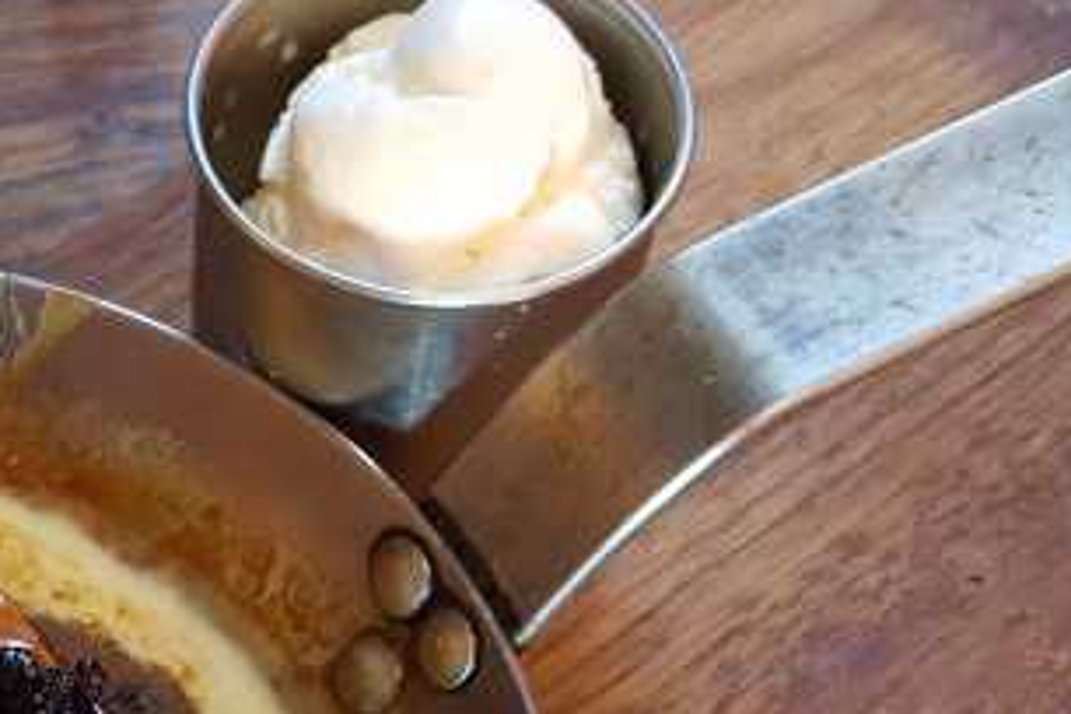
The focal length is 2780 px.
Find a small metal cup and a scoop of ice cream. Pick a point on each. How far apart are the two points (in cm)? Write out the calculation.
Small metal cup: pixel (365, 323), depth ≈ 33.9 cm
Scoop of ice cream: pixel (449, 148), depth ≈ 33.7 cm
Offset across the image ≈ 2.3 cm
Depth offset = 33.9 − 33.7 = 0.2 cm
Total distance = √(offset across the image² + depth offset²) = √(2.3² + 0.2²) = 2.3 cm
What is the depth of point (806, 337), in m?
0.320
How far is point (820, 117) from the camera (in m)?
0.409
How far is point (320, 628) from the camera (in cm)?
34.9
